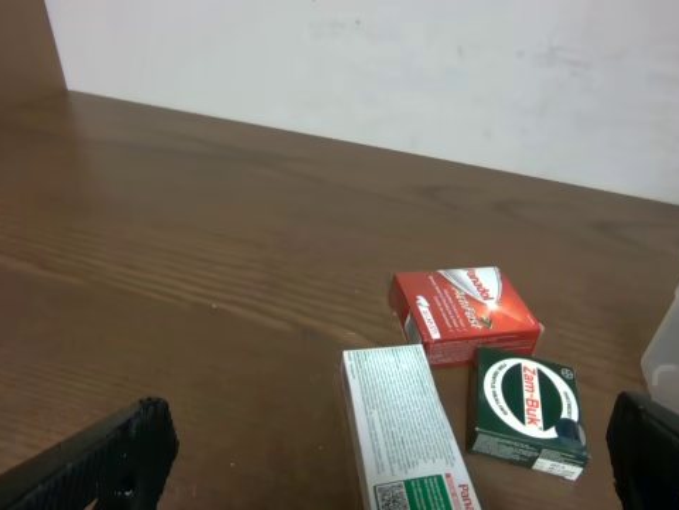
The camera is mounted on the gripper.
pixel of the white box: 406,424
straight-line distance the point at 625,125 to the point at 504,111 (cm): 14.3
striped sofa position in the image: Not in this picture.
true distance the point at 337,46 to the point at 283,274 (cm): 31.5
